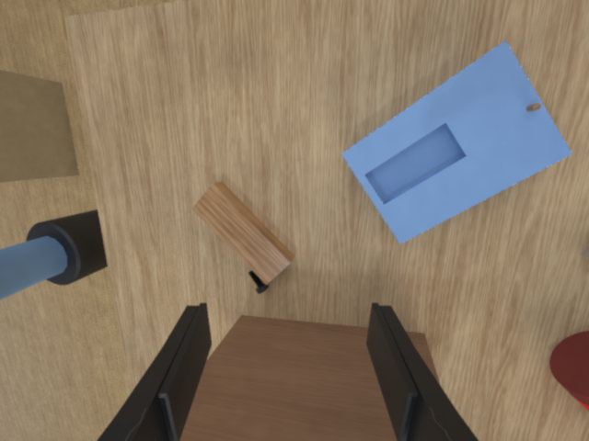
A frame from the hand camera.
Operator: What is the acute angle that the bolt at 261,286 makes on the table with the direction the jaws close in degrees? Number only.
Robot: 56
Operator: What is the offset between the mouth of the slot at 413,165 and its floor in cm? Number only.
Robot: 1.2
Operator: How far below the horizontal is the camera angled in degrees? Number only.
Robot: 70
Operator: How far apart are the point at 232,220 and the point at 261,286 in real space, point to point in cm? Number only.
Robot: 8.2
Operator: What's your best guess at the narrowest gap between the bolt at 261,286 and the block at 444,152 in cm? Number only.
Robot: 15.0
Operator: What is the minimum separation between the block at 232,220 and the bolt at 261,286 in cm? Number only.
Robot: 0.6
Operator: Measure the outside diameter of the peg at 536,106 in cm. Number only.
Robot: 0.4
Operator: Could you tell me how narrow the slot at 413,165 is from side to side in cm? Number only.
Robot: 2.8
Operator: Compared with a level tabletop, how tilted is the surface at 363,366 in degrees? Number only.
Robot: 90
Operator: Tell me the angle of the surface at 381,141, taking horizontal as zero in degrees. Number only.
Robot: 0
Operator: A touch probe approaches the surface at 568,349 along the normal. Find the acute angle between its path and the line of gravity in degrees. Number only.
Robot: 90
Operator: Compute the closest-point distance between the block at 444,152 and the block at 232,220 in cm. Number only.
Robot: 10.5
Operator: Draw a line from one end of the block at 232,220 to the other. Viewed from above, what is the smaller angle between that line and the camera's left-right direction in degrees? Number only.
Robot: 44
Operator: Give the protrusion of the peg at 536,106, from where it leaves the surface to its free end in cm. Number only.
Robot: 0.8
